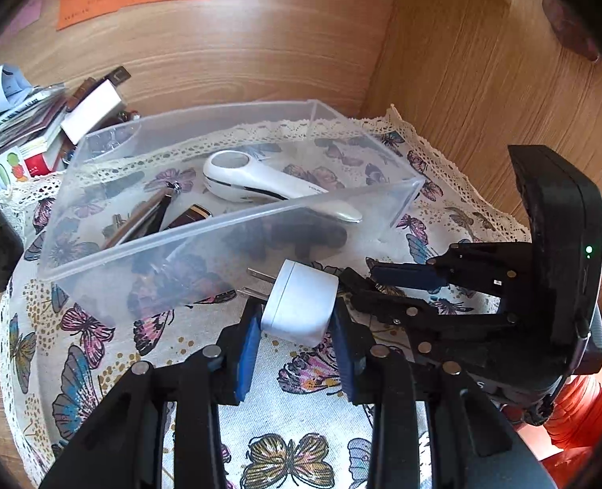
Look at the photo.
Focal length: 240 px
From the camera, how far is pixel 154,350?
That's 12.1 cm.
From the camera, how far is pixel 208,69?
That's 25.2 cm.
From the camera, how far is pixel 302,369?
That's 13.8 cm.
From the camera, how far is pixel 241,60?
That's 26.5 cm.
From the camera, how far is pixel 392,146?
That's 36.8 cm.
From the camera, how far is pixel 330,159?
That's 26.2 cm.
